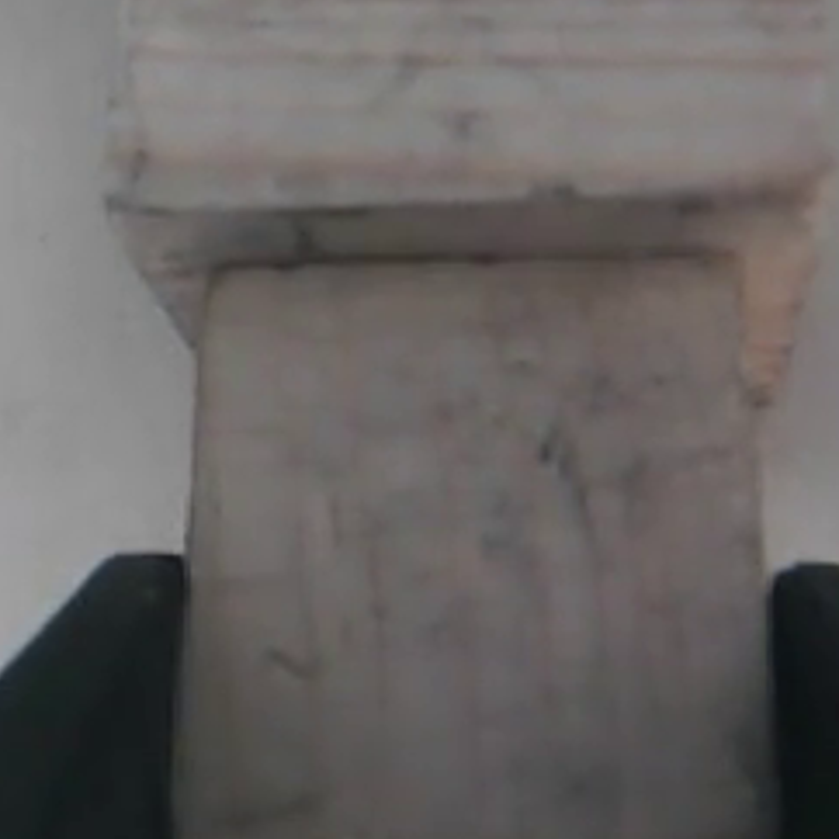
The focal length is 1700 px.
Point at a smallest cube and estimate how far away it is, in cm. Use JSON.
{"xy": [476, 539], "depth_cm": 11.5}
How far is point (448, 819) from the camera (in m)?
0.108
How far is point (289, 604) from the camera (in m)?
0.114
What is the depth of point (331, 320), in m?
0.122
